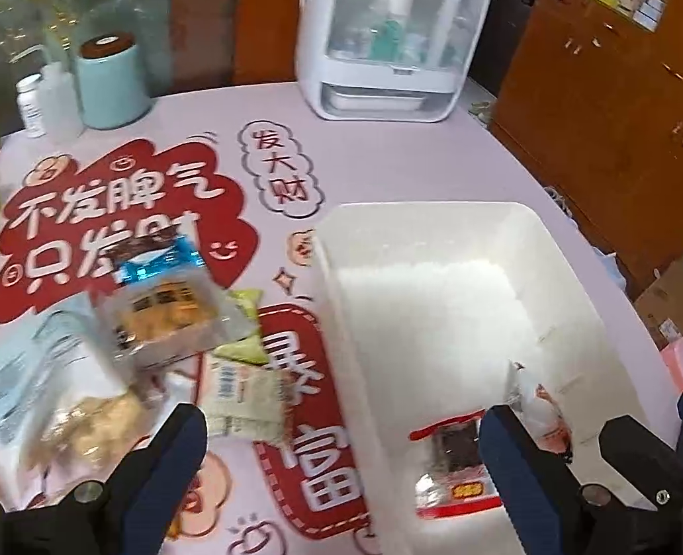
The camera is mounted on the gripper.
### quick check: the surface at 619,170 or the surface at 278,29 closer to cam?
surface at 278,29

### Does the camera see the surface at 668,221 at a greater distance than the surface at 236,453?
yes

### The surface at 85,445 is how far from the surface at 618,484? (Unit: inches) A rough figure will do.
18

### Looking at this photo, what's the depth of the surface at 314,205? (Unit: inches) A rough figure will do.
19

### For this image, determine the depth of the surface at 85,445. (Unit: inches) A rough figure will do.
10

### depth of the surface at 618,484
(Unit: inches) A rough figure will do.
11

### How far apart are the surface at 619,170 and the surface at 314,205 in real space, point to point? (Unit: inches) A rough figure will do.
68

### What is the true 3D distance from the surface at 278,29 to the surface at 236,453? (Unit: inches) A rough figure will do.
26

